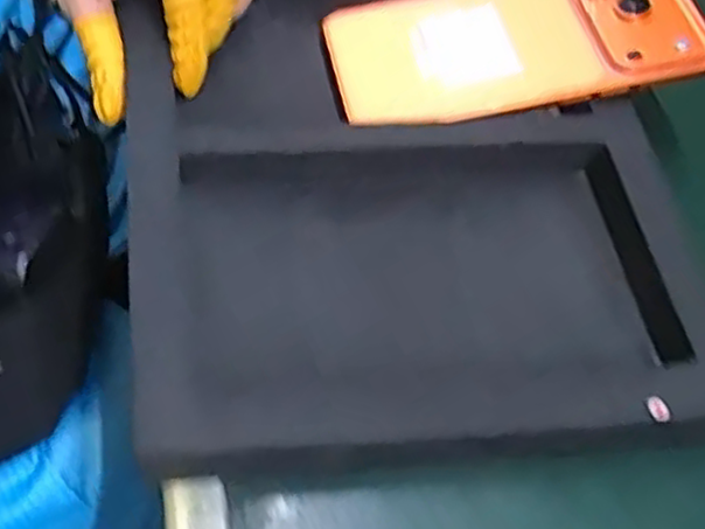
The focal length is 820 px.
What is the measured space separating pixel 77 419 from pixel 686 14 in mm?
364

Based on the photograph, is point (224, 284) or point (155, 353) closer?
point (155, 353)

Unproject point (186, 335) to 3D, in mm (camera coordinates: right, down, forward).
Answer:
(-59, 25, 288)

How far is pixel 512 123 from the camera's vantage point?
1.202 feet

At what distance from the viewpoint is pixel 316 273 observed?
332mm

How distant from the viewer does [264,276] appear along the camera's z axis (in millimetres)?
322

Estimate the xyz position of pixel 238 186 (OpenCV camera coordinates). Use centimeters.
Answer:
(-4.7, -3.2, 33.1)

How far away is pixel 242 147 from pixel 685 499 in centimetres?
21.7

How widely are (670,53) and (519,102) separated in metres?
0.07

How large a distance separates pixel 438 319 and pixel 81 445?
0.746 ft

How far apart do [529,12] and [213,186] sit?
17.1 centimetres

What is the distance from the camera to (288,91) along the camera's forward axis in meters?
0.37

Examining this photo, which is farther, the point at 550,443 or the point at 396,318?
the point at 396,318

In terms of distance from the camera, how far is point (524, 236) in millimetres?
351

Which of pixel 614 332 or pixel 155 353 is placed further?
pixel 614 332

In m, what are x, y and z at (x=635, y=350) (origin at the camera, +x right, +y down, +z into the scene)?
(0.107, 0.032, 0.331)

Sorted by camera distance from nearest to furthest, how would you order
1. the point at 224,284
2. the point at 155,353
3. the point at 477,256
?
1. the point at 155,353
2. the point at 224,284
3. the point at 477,256

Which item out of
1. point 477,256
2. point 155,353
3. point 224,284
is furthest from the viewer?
point 477,256

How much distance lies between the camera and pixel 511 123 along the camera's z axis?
0.37 metres

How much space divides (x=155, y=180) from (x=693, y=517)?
23.5cm

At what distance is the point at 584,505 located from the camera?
0.31 metres

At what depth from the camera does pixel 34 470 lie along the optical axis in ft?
1.41

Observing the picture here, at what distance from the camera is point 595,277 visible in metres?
0.34
